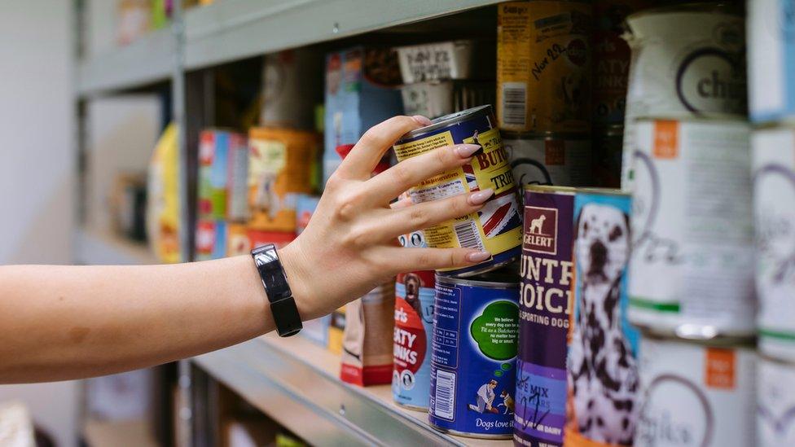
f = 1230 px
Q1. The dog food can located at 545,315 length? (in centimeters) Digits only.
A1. 17

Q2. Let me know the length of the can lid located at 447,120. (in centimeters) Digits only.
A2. 7

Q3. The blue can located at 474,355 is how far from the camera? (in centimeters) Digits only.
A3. 88

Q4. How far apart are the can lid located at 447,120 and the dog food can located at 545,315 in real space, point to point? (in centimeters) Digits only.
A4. 15

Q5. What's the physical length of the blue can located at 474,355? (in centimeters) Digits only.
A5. 11

